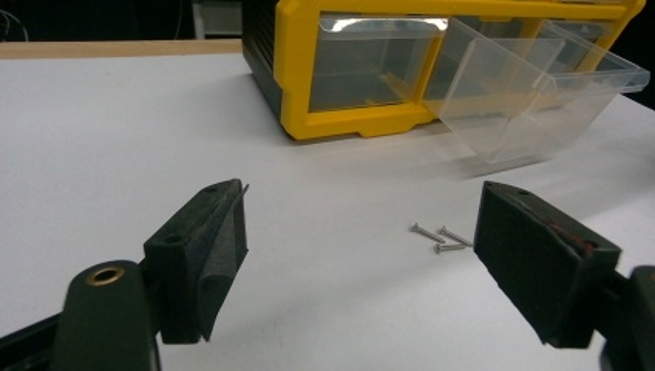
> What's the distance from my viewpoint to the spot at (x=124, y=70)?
Around 34.3 cm.
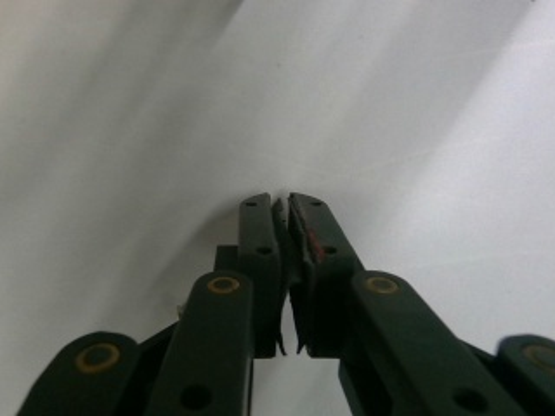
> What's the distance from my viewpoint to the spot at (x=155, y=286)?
Around 10.9 cm.
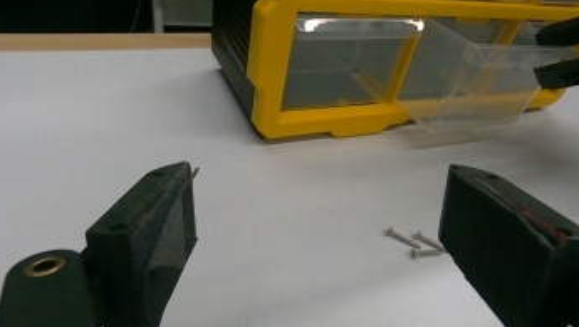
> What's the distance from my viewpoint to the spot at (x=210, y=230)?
Around 22.9 cm.
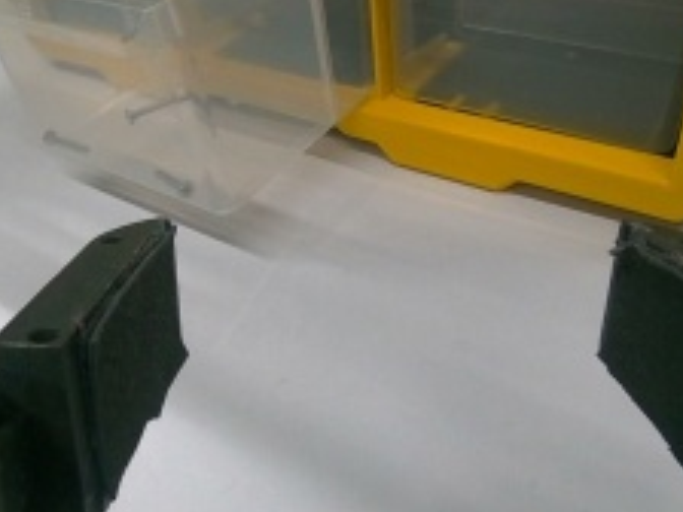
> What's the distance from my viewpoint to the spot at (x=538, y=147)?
Around 24.5 cm.
